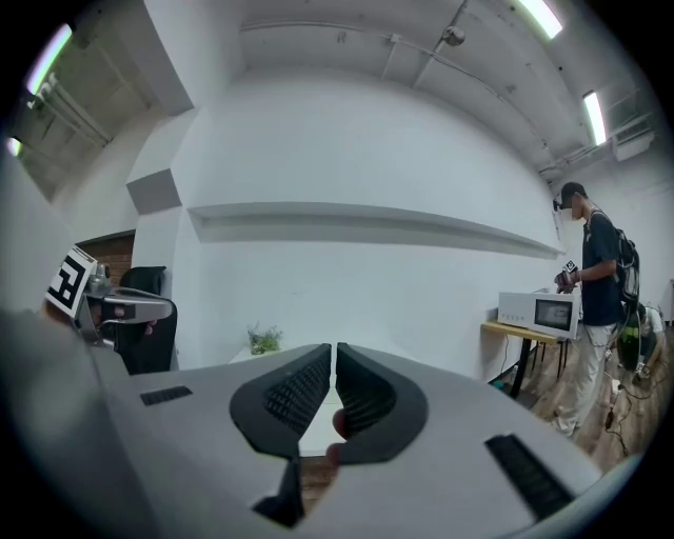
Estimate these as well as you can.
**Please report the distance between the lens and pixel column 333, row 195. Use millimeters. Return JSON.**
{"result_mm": 738}

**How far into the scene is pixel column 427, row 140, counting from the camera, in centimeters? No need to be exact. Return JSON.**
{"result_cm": 91}

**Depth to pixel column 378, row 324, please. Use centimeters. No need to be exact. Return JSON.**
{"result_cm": 87}

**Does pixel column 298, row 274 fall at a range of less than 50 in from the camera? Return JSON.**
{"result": true}

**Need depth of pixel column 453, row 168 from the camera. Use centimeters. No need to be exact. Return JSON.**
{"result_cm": 91}

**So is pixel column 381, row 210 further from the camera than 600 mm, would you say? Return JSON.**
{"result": true}

